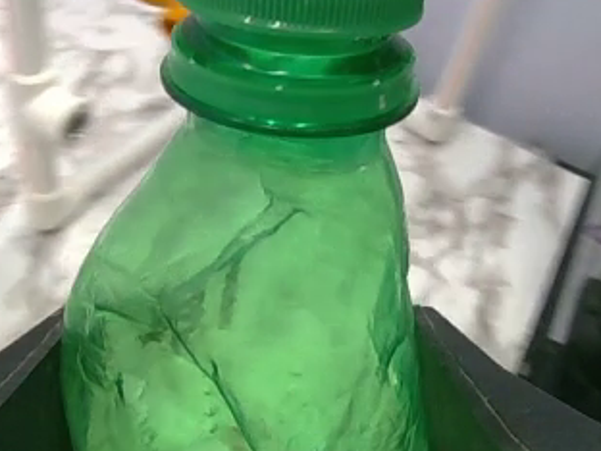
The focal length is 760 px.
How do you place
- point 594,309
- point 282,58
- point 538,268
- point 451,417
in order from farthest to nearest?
point 538,268
point 594,309
point 451,417
point 282,58

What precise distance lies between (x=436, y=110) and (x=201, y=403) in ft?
2.418

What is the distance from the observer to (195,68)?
0.088 metres

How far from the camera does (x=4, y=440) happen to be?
9.6 cm

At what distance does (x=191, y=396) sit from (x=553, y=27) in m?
0.801

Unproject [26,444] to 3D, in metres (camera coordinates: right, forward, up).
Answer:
(-0.038, 0.104, -0.030)

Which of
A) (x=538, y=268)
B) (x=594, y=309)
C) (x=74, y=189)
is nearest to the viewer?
(x=594, y=309)

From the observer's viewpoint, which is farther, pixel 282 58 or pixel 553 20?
pixel 553 20

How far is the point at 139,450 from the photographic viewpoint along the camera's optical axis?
0.333 feet

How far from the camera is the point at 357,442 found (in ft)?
0.329

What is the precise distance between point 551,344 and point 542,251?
114mm

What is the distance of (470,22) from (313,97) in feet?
2.233

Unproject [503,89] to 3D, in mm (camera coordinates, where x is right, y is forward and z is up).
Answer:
(236, 881, 158)

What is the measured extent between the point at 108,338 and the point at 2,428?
0.017m

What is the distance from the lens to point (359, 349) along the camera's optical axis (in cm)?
9.9

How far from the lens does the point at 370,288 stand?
0.100 metres

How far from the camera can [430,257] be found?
720 millimetres

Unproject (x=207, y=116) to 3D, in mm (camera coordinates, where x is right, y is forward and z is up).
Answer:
(-11, 90, 13)

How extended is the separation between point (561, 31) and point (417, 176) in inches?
8.69

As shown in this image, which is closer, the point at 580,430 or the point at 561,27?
the point at 580,430

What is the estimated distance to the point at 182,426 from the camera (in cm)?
9.8

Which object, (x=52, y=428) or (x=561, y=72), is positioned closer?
(x=52, y=428)

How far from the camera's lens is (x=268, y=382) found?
95mm
